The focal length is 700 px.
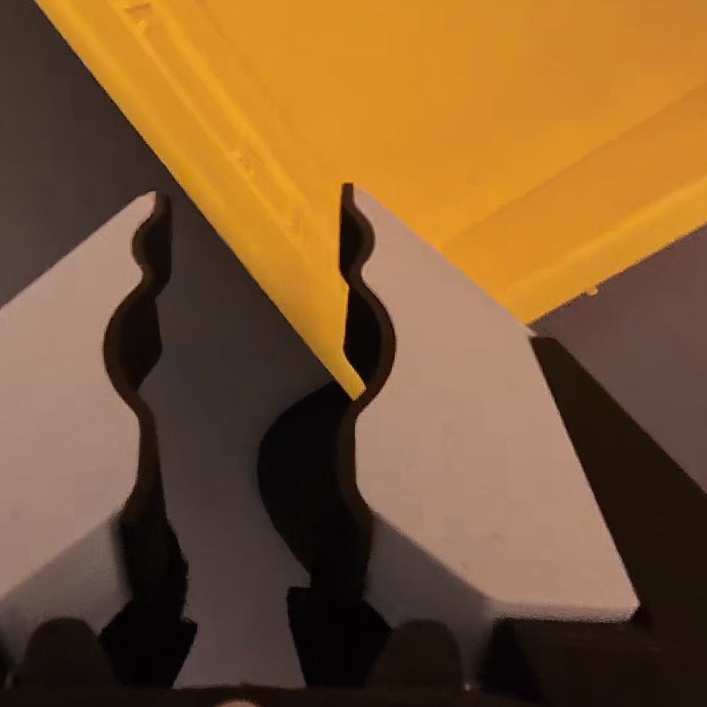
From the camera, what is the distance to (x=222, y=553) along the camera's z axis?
0.347m

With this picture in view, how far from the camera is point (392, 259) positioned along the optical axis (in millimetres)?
110

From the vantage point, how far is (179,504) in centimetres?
33.0

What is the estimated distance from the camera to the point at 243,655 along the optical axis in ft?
1.249

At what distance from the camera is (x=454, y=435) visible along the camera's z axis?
84 mm
